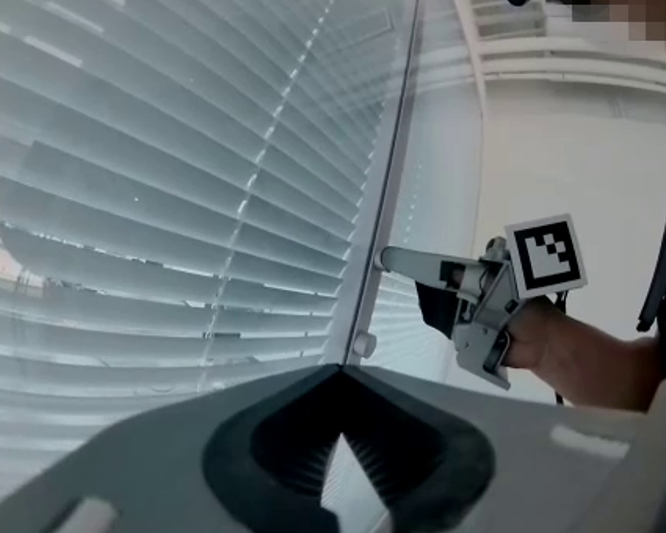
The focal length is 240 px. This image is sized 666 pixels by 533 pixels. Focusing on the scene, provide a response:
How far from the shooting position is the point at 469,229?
101.0 cm

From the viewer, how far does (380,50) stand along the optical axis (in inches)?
10.80

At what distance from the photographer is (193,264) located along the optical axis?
0.156 m

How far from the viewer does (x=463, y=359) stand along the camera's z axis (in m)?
0.209

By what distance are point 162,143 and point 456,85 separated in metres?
0.975

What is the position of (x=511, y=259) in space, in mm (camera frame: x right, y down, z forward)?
(152, -4, 173)

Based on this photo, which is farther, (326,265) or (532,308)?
(326,265)

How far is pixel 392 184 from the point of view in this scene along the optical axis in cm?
33.4

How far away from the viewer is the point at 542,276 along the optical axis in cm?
15.5

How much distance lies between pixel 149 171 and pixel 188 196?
0.101 feet

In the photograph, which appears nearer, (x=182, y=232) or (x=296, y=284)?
(x=182, y=232)

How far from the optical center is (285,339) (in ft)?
0.796

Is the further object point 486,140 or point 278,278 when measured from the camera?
point 486,140

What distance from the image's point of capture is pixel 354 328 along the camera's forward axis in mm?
315

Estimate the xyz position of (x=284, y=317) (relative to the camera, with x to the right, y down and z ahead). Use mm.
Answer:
(-49, 52, 236)

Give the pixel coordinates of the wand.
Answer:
[390,157]

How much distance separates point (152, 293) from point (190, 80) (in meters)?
0.148

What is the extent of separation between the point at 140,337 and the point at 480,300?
0.277 meters
